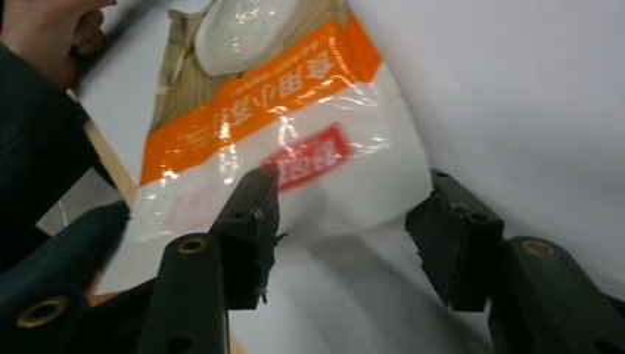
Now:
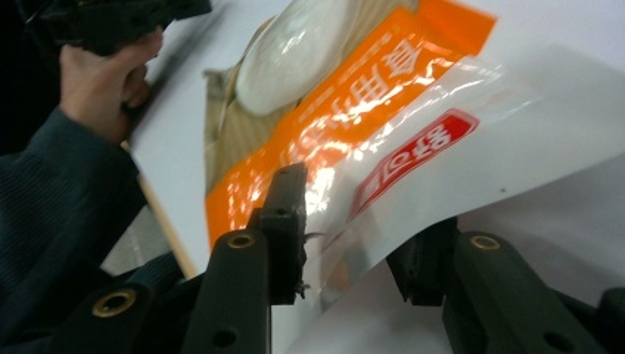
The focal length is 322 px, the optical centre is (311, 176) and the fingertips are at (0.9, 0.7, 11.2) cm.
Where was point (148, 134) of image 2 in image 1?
[98, 83]
